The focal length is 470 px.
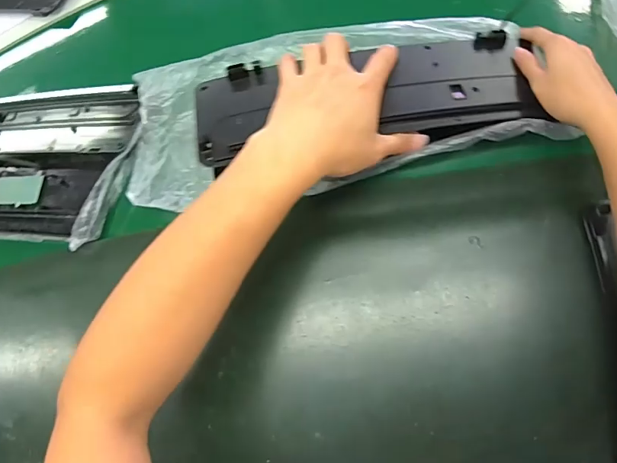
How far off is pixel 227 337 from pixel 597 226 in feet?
1.19

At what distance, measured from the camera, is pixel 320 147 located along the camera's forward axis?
0.34 meters

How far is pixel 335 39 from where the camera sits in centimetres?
39.9

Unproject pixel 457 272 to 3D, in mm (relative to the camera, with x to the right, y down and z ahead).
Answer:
(132, 35, 400)

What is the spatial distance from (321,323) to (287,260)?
0.225 ft

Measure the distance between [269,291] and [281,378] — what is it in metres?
0.08

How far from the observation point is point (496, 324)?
38.0 cm

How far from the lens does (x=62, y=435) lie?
0.26 metres

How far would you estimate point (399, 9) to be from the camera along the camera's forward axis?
2.575 feet

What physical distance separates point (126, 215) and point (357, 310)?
0.29 meters

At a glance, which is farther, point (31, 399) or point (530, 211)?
point (31, 399)

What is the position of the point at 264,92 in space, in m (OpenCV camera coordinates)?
(-0.042, -0.137, 0.444)

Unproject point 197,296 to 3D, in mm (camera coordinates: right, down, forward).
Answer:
(-74, 43, 308)

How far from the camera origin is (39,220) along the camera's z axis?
0.51m

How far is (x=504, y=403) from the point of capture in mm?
361

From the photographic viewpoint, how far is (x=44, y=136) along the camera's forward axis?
0.52 meters

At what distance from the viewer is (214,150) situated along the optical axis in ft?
1.36

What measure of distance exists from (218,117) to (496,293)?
0.30 meters

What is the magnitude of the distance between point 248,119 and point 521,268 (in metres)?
0.28
